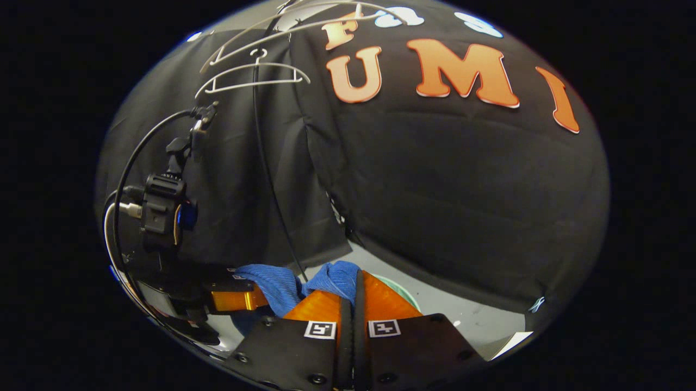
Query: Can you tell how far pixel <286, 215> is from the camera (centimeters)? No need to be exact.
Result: 91 cm, roughly.
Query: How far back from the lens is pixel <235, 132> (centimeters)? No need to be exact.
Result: 68 cm, roughly.
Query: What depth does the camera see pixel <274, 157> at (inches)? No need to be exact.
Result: The depth is 33 in.
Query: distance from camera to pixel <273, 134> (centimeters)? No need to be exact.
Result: About 80 cm.
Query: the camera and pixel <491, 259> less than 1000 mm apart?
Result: yes
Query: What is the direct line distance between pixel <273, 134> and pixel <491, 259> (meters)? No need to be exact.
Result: It's about 1.22 m.
